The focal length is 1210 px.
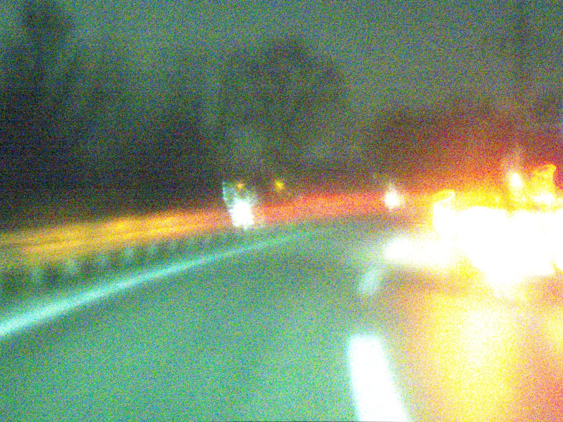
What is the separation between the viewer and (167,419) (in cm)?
806

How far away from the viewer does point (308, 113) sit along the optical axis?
63572mm

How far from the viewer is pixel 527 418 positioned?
835 centimetres

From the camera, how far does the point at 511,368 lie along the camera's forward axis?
34.8 ft

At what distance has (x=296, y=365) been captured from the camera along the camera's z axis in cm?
1066

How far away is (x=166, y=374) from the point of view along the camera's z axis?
9980 mm

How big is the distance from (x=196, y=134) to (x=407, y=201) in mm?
24773

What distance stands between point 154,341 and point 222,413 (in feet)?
12.8

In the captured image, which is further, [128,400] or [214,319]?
[214,319]

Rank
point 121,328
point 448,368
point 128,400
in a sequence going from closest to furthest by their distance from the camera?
point 128,400 < point 448,368 < point 121,328

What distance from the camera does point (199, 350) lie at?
11705 millimetres

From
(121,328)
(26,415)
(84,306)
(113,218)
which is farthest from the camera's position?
(113,218)

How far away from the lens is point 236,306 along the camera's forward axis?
15.4m

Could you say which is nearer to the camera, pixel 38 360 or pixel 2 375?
pixel 2 375

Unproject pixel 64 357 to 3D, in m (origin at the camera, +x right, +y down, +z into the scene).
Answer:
(-1.93, 1.30, 10.78)

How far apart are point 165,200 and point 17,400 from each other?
3489 cm

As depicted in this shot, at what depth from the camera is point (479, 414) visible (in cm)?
848

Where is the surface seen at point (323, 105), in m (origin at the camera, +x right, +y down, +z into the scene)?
(2.24, -5.55, 63.72)

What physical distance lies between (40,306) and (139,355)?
15.3 ft

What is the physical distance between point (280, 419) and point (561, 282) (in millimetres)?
9013

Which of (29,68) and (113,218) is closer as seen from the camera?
(113,218)

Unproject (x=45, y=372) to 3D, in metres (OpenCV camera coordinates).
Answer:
(-1.96, 1.33, 9.99)

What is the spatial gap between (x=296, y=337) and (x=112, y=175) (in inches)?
919
